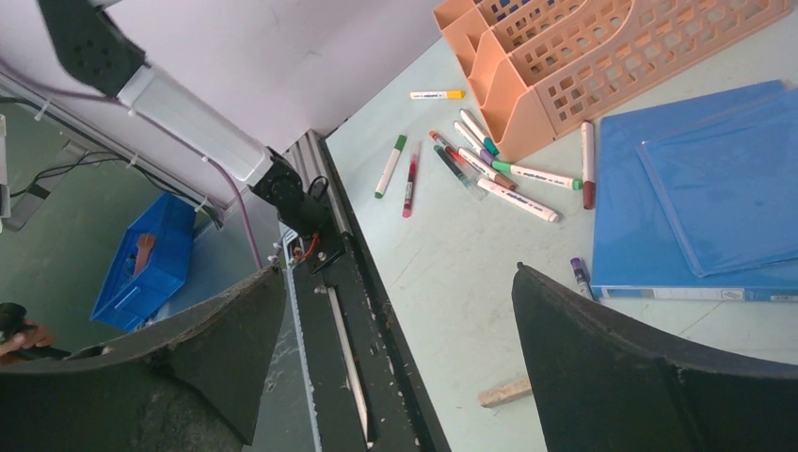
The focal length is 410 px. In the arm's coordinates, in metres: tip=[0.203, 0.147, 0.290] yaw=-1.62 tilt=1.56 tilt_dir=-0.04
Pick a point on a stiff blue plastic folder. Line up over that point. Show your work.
Stiff blue plastic folder: at (722, 167)
Spot straight below the gripper: (584, 420)
Gap right in the picture: about 0.176 m
Gap up in the picture: about 0.186 m
Picture right, in the arm's axes = (cos(yaw), sin(yaw)) = (cos(-1.62), sin(-1.62)) = (-0.049, -0.999)
Picture up, in the arm's axes = (-sin(yaw), cos(yaw)) = (0.999, -0.049)
Move = gap right * picture right + gap up * picture up = 0.176 * (-0.049, -0.999) + 0.186 * (0.999, -0.049) = (0.177, -0.185) m
Target = tip + move = (0.203, 0.147) + (0.177, -0.185) = (0.380, -0.038) m
Distance to move = sqrt(0.177^2 + (-0.185)^2) = 0.256 m
Lined up before the move (within 0.02 m)? 0.256 >= 0.02, so no
